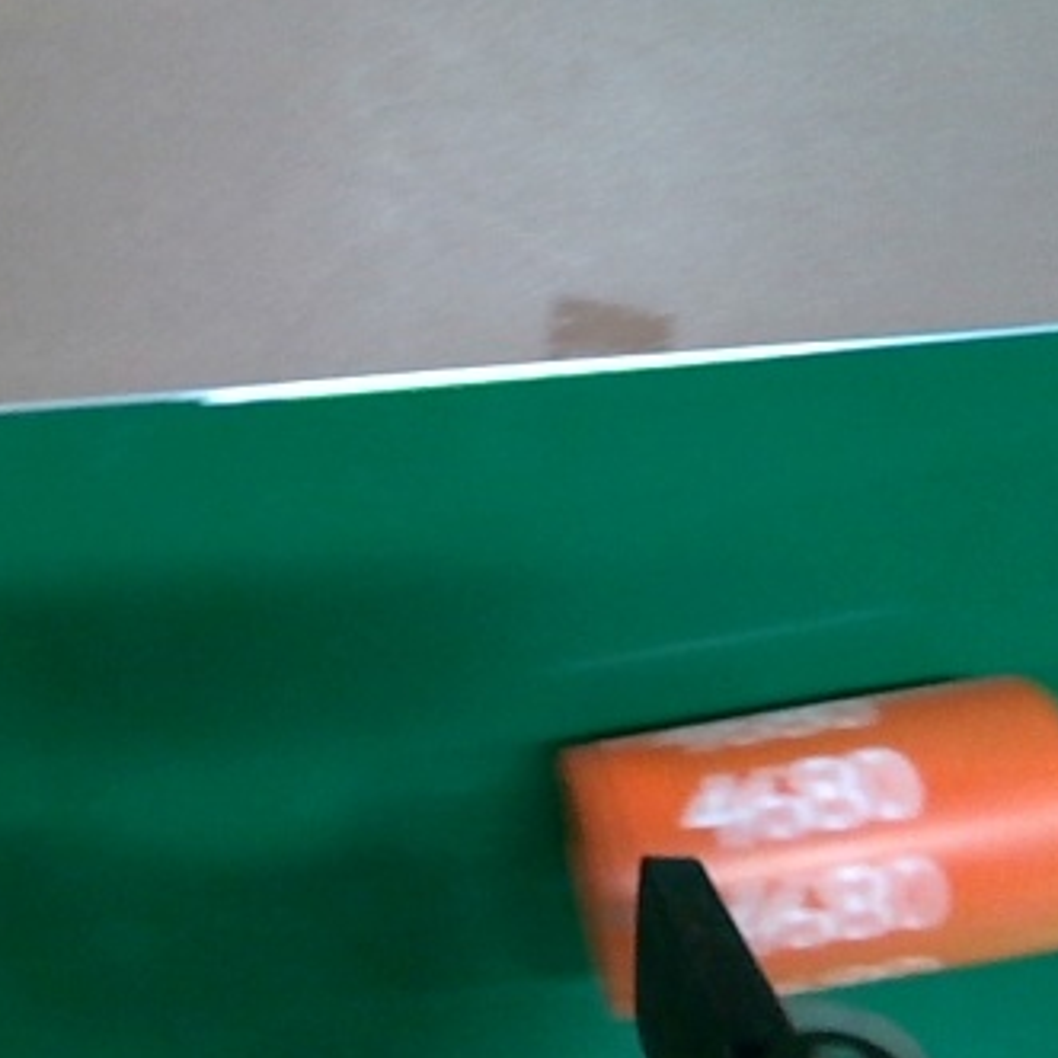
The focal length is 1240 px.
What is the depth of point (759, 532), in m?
0.226
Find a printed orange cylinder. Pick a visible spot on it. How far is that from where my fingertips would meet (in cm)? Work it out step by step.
Where the fingertips would meet: at (284, 886), depth ≈ 16.4 cm
Printed orange cylinder: at (839, 842), depth ≈ 20.6 cm
Ahead = object depth - fingertip depth = 20.6 - 16.4 = 4.2 cm
Right of the fingertips ≈ 9.0 cm
Down from the fingertips ≈ 0.8 cm
Straight-line distance = √(ahead² + right² + down²) = √(4.2² + 9.0² + 0.8²) = 10.0 cm
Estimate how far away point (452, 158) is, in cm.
29.3
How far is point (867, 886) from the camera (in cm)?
20.5
